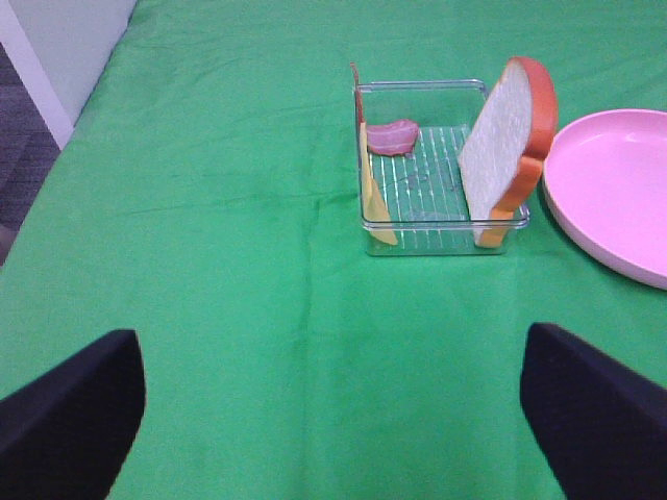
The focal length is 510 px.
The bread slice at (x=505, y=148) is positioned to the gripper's right.
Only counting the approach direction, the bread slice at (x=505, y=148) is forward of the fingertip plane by 29.3 centimetres.
